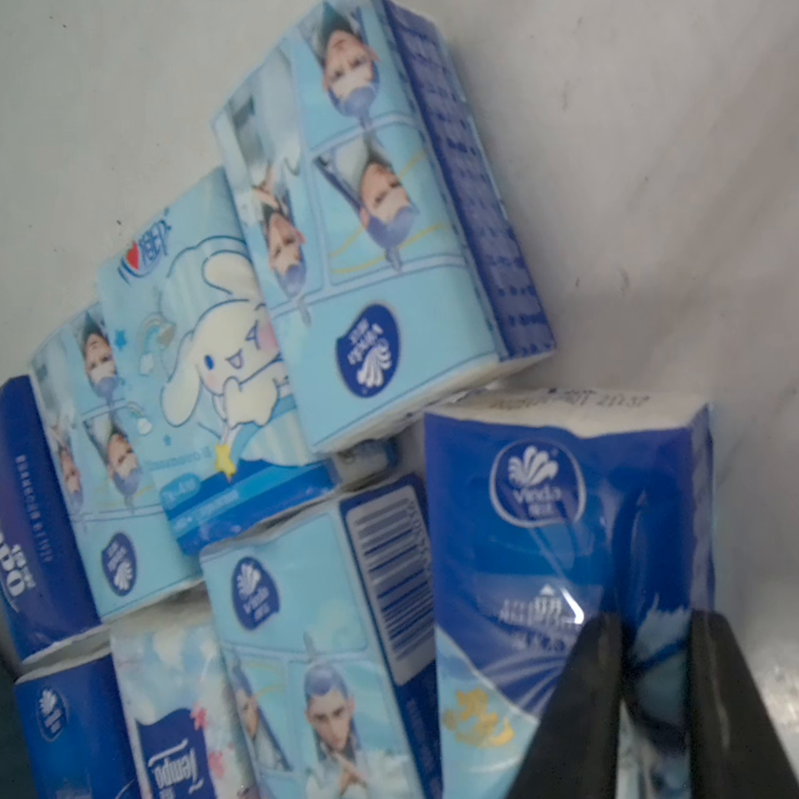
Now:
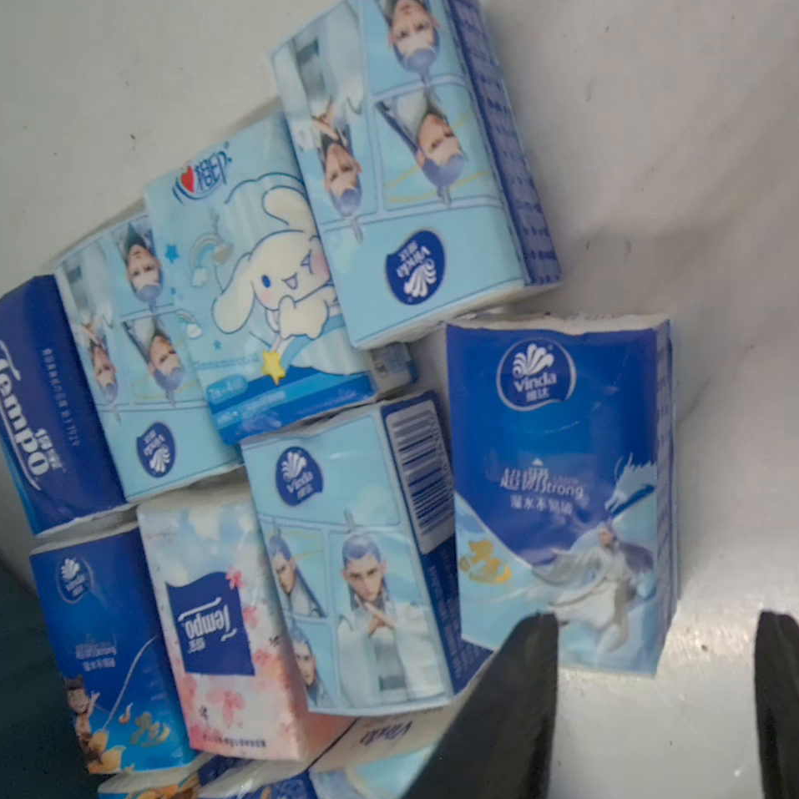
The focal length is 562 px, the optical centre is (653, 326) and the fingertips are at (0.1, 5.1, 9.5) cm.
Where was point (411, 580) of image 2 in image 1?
[384, 721]
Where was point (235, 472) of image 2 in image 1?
[197, 588]
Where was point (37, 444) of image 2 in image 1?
[13, 562]
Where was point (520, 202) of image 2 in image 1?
[493, 257]
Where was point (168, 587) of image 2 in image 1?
[138, 725]
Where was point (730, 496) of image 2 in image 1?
[779, 596]
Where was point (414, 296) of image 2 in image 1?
[369, 387]
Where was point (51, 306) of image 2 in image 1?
[26, 409]
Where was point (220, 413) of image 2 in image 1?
[176, 519]
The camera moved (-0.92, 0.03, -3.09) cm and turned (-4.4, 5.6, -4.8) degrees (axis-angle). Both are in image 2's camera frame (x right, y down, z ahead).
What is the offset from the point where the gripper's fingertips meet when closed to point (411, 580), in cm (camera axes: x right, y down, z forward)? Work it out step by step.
Match in image 1: (384, 721)
Lens distortion: small
Without the rotation = (384, 721) rotated by (4.4, -5.6, 4.8) degrees = (297, 653)
Parallax in x = 297 − 411 = -114 px
Pixels from centre = 297 − 653 = -356 px
Depth = (focal length × move right − pixels from centre × move ahead) / parallax = (562 × (-0.92) − (-356) × (-3.09)) / (-114) = (-517.04 − 1100.04) / (-114) = -1617.08 / (-114) = 14.2 cm
Right of the camera ≈ -6.1 cm
Down from the camera ≈ 6.0 cm
From the fingertips = (right, down, depth) − fingertips = (-6.1, 6.0, 14.2) − (0.1, 5.1, 9.5) = (-6.2, 0.9, 4.7) cm
Is that point where the fingertips would close? no
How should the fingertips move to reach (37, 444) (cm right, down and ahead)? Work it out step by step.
Match in image 1: (13, 562)
Lens distortion: small
Without the rotation = (13, 562) rotated by (4.4, -5.6, 4.8) degrees = (-127, 478)
Parallax in x = -127 − 37 = -164 px
Pixels from centre = -127 − 653 = -780 px
Depth = (focal length × move right − pixels from centre × move ahead) / parallax = (562 × (-0.92) − (-780) × (-3.09)) / (-164) = (-517.04 − 2410.2) / (-164) = -2927.24 / (-164) = 17.8 cm
Right of the camera ≈ -19.6 cm
Down from the camera ≈ 3.5 cm
From the fingertips = (right, down, depth) − fingertips = (-19.6, 3.5, 17.8) − (0.1, 5.1, 9.5) = (-19.7, -1.6, 8.3) cm
Is that point where the fingertips would close? no
